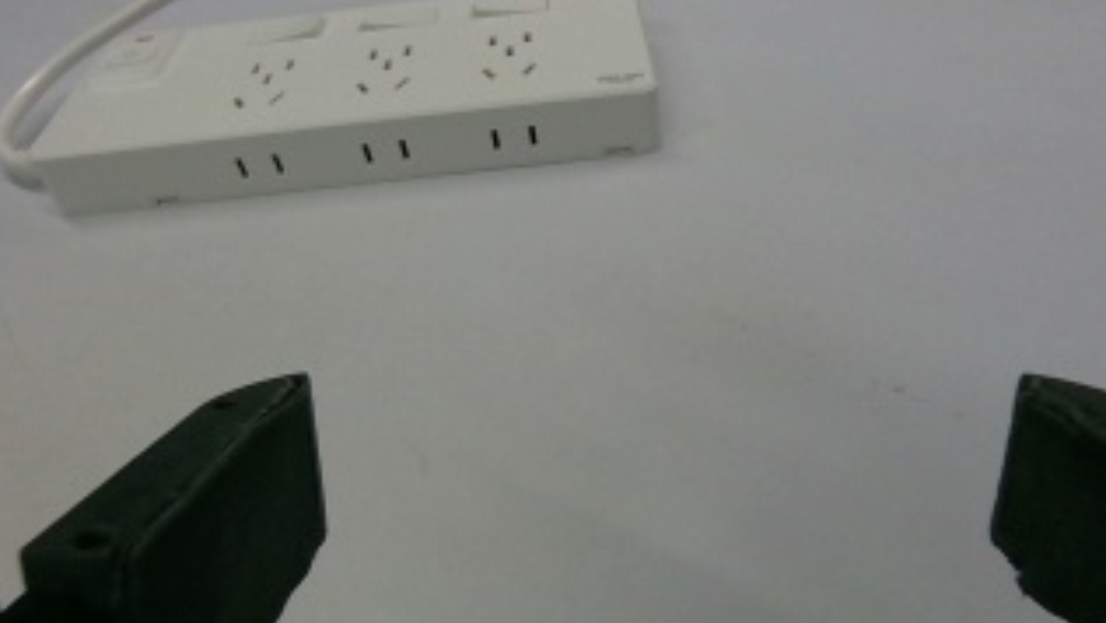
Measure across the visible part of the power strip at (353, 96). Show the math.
Physical size ≈ 21.2 cm
Edge pixels: (44, 131), (649, 63)
Apparent size = √((649 − 44)² + (131 − 63)²) = 609 px
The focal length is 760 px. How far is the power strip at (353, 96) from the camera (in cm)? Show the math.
Distance = focal length × physical size ÷ apparent size = 760 × 21.2 ÷ 609 = 26.5 cm
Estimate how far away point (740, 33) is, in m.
0.313
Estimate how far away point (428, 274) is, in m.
0.232
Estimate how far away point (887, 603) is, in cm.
15.4
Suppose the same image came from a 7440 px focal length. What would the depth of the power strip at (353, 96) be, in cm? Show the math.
Distance = focal length × physical size ÷ apparent size = 7440 × 21.2 ÷ 609 = 259.0 cm
